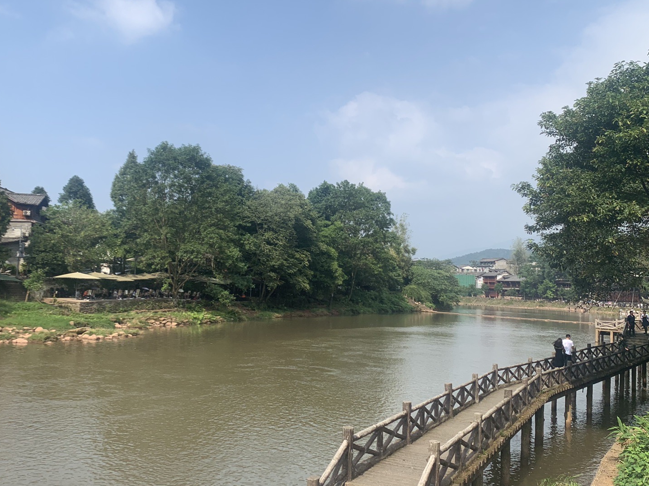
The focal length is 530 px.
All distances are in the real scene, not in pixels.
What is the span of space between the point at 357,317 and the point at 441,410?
2017 inches

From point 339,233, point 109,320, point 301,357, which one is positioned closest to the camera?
point 301,357

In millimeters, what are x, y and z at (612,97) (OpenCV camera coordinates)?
(11316, -5736, 21229)

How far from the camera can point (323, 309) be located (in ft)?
214

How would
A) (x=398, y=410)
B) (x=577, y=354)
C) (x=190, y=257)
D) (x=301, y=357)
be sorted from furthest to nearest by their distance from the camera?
(x=190, y=257), (x=301, y=357), (x=577, y=354), (x=398, y=410)

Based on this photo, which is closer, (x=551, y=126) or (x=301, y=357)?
(x=551, y=126)

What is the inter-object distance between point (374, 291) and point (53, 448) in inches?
2547

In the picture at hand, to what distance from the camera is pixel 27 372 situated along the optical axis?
24.1 metres

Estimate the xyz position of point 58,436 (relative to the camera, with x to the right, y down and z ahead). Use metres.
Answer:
(-8.40, 6.12, 16.35)

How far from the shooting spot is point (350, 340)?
42.6 m

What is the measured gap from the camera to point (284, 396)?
22378 mm

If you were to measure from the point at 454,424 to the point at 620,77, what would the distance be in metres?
16.9

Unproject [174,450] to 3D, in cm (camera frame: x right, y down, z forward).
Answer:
(-457, 630, 1583)

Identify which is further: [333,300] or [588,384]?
[333,300]

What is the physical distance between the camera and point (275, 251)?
176 feet

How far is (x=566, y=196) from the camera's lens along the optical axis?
23.0 meters

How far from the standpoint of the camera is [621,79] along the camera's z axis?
22.6 metres

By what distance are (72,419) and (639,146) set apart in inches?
887

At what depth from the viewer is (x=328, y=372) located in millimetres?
28082

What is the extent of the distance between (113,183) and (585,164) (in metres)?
59.1

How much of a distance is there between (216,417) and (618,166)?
57.7 feet

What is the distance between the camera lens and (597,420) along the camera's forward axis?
23.1 metres

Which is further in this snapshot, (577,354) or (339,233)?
(339,233)
